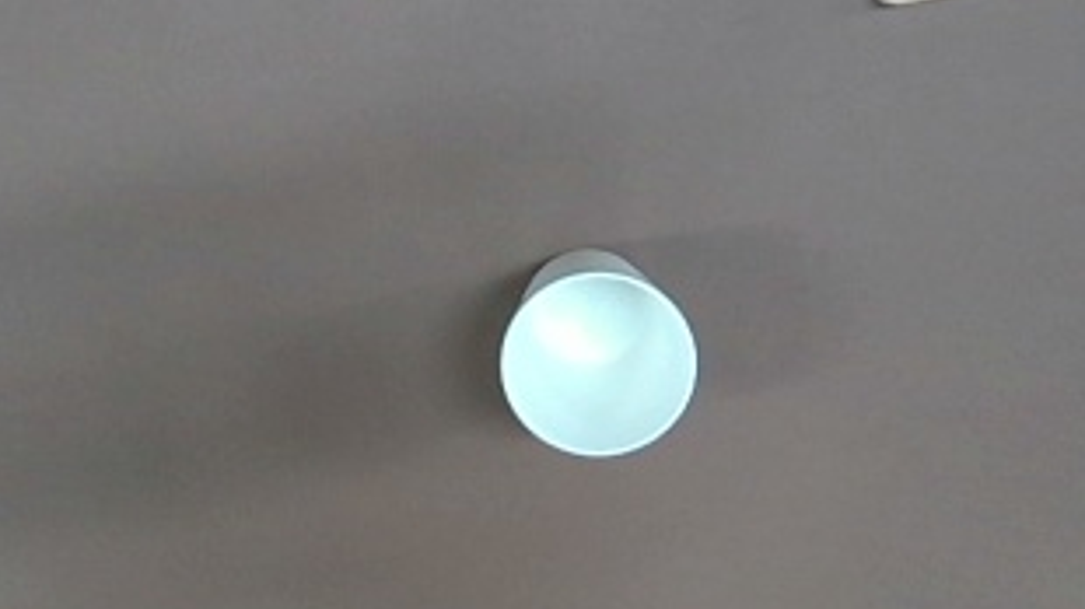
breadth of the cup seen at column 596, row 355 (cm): 8
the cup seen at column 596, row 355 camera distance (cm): 56
